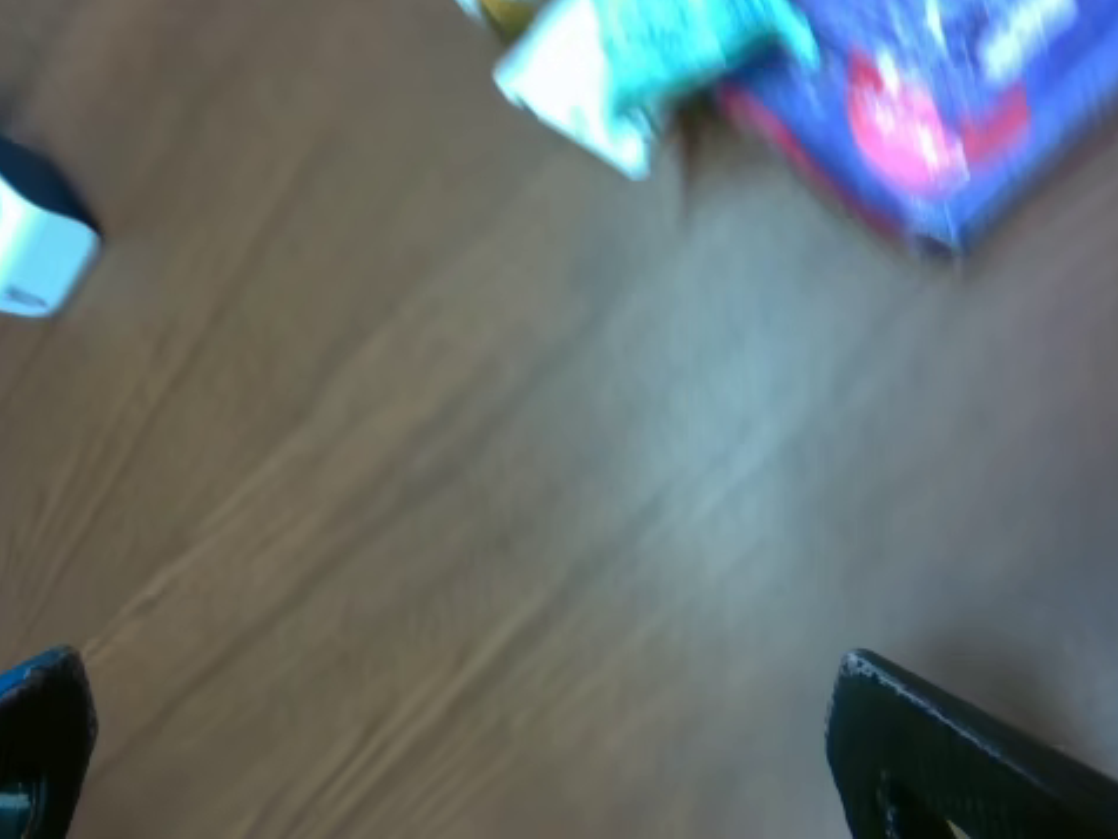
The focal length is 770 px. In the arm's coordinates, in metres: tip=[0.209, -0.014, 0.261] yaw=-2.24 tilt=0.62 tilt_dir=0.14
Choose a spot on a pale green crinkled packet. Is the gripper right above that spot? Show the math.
Pale green crinkled packet: at (679, 36)
Going straight down, the gripper lands at: (742, 485)
Offset right in the image ≈ -0.014 m
Offset up in the image ≈ 0.170 m
Image right, in the arm's axes = (cos(yaw), sin(yaw)) = (cos(-2.24), sin(-2.24)) = (-0.620, -0.784)
Image up, in the arm's axes = (-sin(yaw), cos(yaw)) = (0.784, -0.620)
Move = offset right × image right + offset up × image up = -0.014 × (-0.620, -0.784) + 0.170 × (0.784, -0.620) = (0.142, -0.094) m
New position = tip + move = (0.209, -0.014) + (0.142, -0.094) = (0.351, -0.108) m
Distance to move = √(0.142² + (-0.094)²) = 0.170 m
Lined up (within 0.02 m)? 0.170 ≥ 0.02, so no
